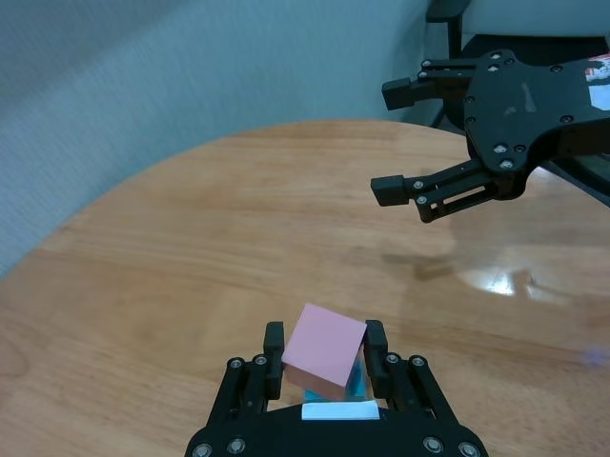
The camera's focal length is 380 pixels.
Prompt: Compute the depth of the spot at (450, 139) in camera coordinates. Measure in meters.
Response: ~0.369 m

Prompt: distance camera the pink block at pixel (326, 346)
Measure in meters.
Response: ~0.164 m

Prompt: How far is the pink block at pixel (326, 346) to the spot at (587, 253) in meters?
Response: ~0.221 m

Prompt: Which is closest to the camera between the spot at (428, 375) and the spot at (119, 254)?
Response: the spot at (428, 375)

